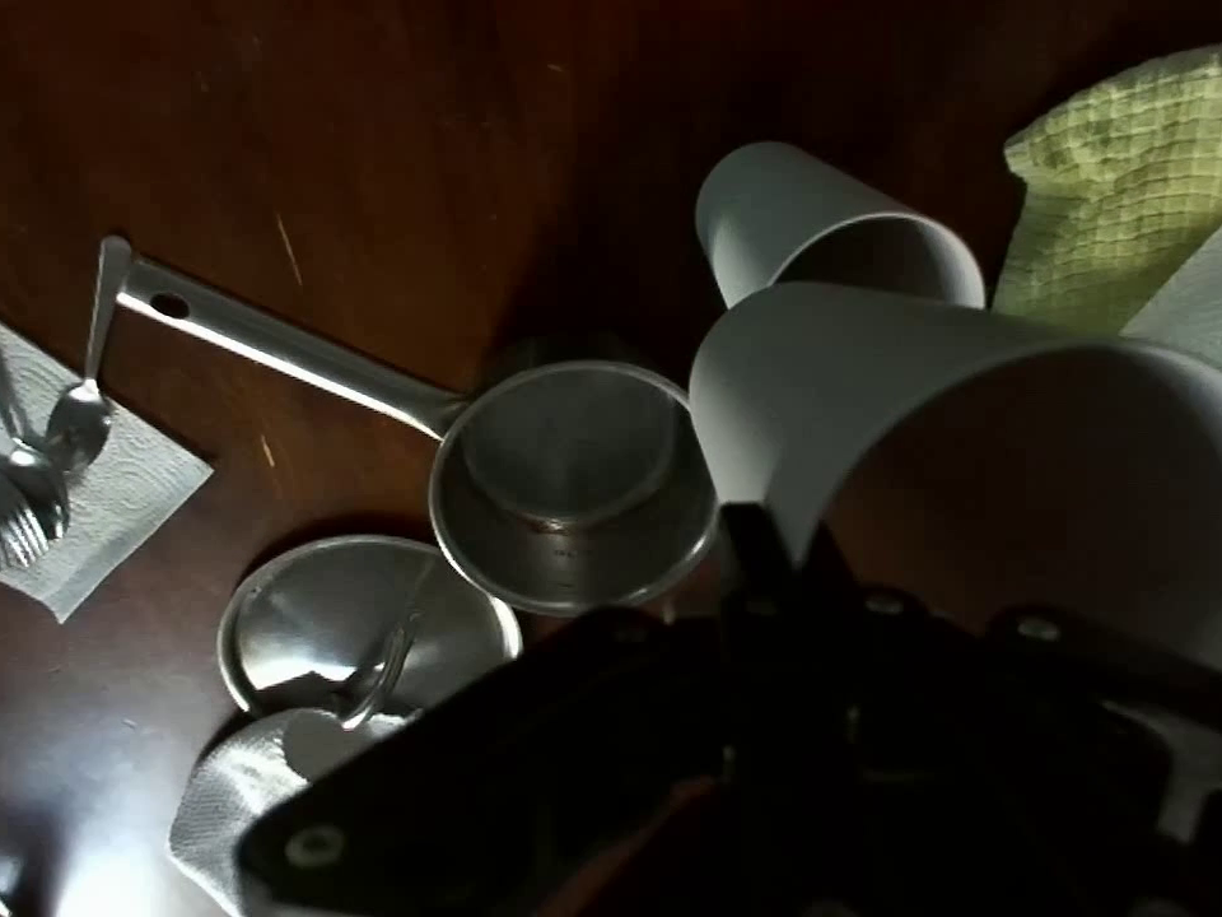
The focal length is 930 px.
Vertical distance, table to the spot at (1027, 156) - 1.5 cm.
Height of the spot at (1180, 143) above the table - 5.3 cm.
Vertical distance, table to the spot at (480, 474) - 1.9 cm.
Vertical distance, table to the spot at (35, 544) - 2.1 cm.
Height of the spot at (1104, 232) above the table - 3.9 cm.
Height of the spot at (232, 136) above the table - 0.0 cm.
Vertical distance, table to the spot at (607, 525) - 1.9 cm.
